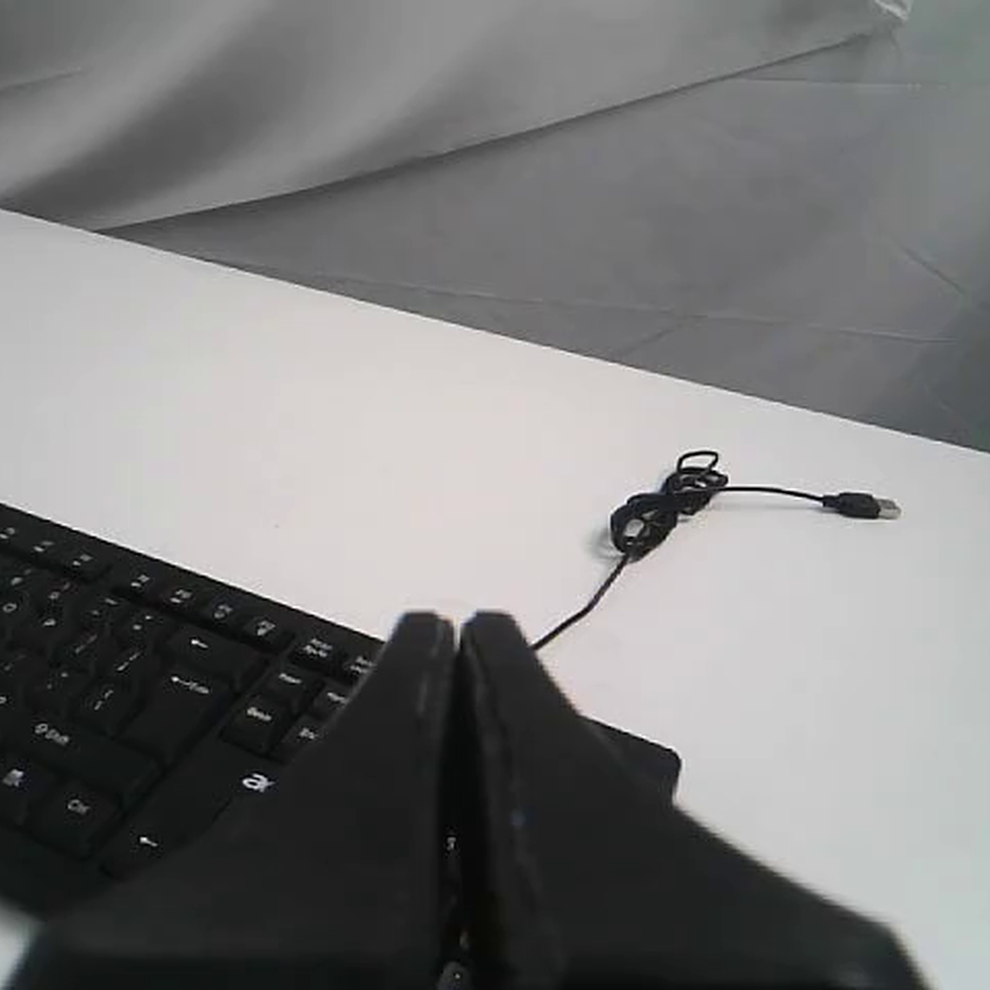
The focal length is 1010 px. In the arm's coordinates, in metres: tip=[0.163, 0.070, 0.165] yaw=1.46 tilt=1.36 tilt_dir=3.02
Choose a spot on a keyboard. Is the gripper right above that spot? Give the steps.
Keyboard: pixel (13, 661)
Where the gripper would land: below the picture
Gap right in the picture ≈ -0.136 m
Gap up in the picture ≈ 0.179 m
Picture right, in the arm's axes = (cos(yaw), sin(yaw)) = (cos(1.46), sin(1.46)) = (0.111, 0.994)
Picture up, in the arm's axes = (-sin(yaw), cos(yaw)) = (-0.994, 0.111)
Move = gap right × picture right + gap up × picture up = -0.136 × (0.111, 0.994) + 0.179 × (-0.994, 0.111) = (-0.193, -0.115) m
Goal = tip + move = (0.163, 0.070) + (-0.193, -0.115) = (-0.030, -0.045) m
Length of the move = √((-0.193)² + (-0.115)²) = 0.225 m
Lined up (within 0.02 m)? 0.225 ≥ 0.02, so no
